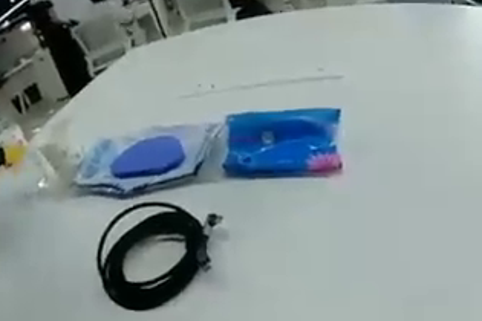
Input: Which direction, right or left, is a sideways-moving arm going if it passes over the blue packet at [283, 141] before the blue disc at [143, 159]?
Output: left
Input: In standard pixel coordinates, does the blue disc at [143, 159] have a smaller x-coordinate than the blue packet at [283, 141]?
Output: yes
